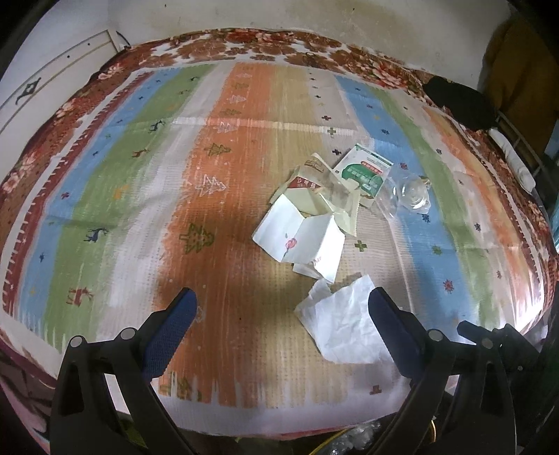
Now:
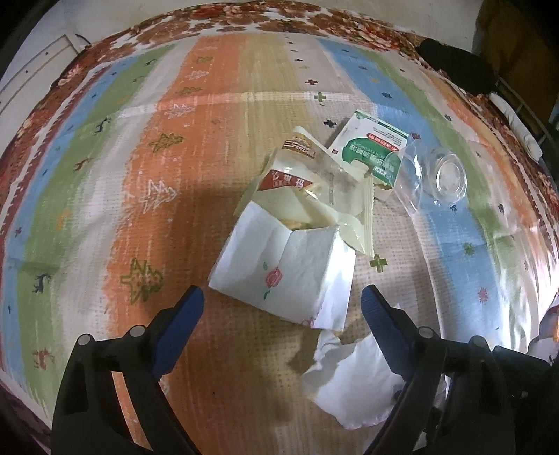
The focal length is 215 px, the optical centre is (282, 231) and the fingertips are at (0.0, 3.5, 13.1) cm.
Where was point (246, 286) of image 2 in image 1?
[273, 246]
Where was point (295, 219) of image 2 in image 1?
[307, 211]
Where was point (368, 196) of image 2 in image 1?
[356, 201]
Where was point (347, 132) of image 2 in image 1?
[347, 159]
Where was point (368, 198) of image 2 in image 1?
[355, 202]
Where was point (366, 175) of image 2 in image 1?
[356, 189]
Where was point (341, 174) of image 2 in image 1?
[339, 186]
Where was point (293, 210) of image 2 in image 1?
[307, 205]
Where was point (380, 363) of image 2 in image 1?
[353, 308]
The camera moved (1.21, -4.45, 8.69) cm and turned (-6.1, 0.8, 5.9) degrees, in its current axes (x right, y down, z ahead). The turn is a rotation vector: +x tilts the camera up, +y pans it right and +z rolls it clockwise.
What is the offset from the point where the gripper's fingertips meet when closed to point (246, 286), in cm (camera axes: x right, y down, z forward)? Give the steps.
In image 1: (273, 246)
Lens distortion: small
Corrected for the turn = (273, 246) rotated by (6.1, -0.8, -5.9) degrees = (270, 224)
Parallax in y = 224 - 286 = -62 px
Pixels from centre = 224 - 231 = -7 px
Depth = (focal length × move down - pixels from centre × move ahead) / parallax = (215 × (-4.45) - (-7) × 8.69) / (-62) = (-956.75 - (-60.83)) / (-62) = -895.92 / (-62) = 14.5 cm
Right of the camera = (x - centre x) × depth / focal length = (246 - 282) × 14.5 / 215 = -2.4 cm
Down from the camera = (y - centre y) × depth / focal length = (286 - 231) × 14.5 / 215 = 3.7 cm
From the fingertips = (right, down, depth) - fingertips = (-2.4, 3.7, 14.5) - (0.0, 3.5, 13.1) = (-2.4, 0.2, 1.4) cm
Between the fingers? maybe
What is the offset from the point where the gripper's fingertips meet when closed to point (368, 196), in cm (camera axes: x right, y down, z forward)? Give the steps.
In image 1: (356, 201)
Lens distortion: small
Corrected for the turn = (356, 201) rotated by (6.1, -0.8, -5.9) degrees = (350, 170)
Parallax in y = 170 - 196 = -26 px
Pixels from centre = 170 - 231 = -61 px
Depth = (focal length × move down - pixels from centre × move ahead) / parallax = (215 × (-4.45) - (-61) × 8.69) / (-26) = (-956.75 - (-530.09)) / (-26) = -426.66 / (-26) = 16.4 cm
Right of the camera ≈ 7.0 cm
Down from the camera ≈ -2.9 cm
From the fingertips = (right, down, depth) - fingertips = (7.0, -2.9, 16.4) - (0.0, 3.5, 13.1) = (7.0, -6.4, 3.3) cm
Between the fingers? no
